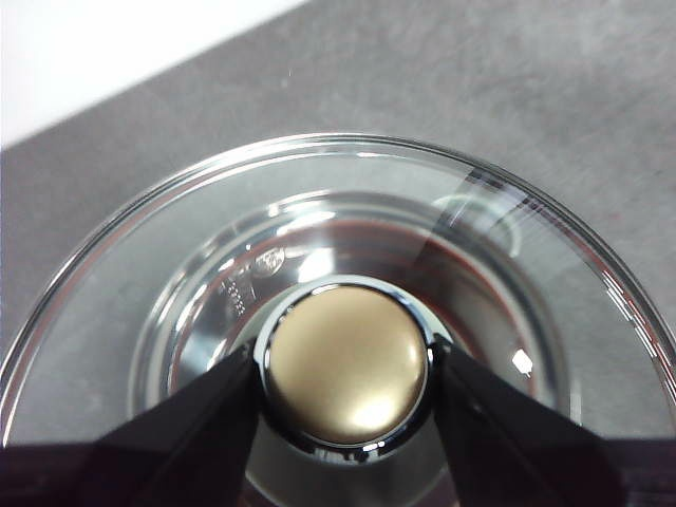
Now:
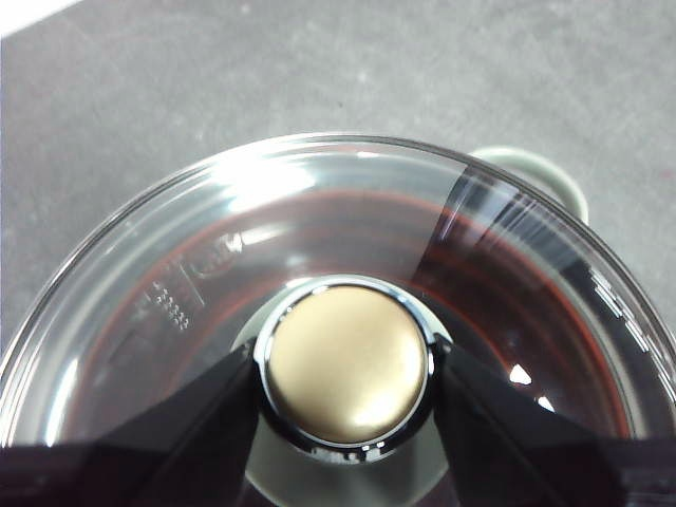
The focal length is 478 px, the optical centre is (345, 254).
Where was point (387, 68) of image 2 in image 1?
[394, 130]
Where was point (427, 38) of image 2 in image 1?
[427, 107]
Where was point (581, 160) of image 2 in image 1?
hidden
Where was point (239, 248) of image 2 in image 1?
[283, 257]
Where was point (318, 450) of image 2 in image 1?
moved
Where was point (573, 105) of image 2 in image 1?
[540, 160]
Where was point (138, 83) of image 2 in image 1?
[202, 139]
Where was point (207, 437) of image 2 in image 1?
on the gripper
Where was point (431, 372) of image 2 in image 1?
moved
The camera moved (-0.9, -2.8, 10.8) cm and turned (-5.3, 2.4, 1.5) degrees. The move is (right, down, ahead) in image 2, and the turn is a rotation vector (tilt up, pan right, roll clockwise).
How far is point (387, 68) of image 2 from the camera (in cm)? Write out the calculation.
Match in image 1: (394, 130)
Lens distortion: small
With the camera's turn undone = (394, 130) rotated by (5.3, -2.4, -1.5) degrees = (371, 81)
Disparity in x = 371 - 387 = -16 px
Pixels from centre = 371 - 345 = 26 px
Depth = (focal length * move right - pixels from centre * move ahead) / disparity = (478 * (-0.9) - 26 * 10.8) / (-16) = (-430.2 - 280.8) / (-16) = -711 / (-16) = 44.4 cm
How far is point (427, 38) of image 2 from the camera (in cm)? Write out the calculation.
Match in image 1: (427, 107)
Lens distortion: small
With the camera's turn undone = (427, 107) rotated by (5.3, -2.4, -1.5) degrees = (404, 56)
Disparity in x = 404 - 427 = -23 px
Pixels from centre = 404 - 345 = 59 px
Depth = (focal length * move right - pixels from centre * move ahead) / disparity = (478 * (-0.9) - 59 * 10.8) / (-23) = (-430.2 - 637.2) / (-23) = -1067.4 / (-23) = 46.4 cm
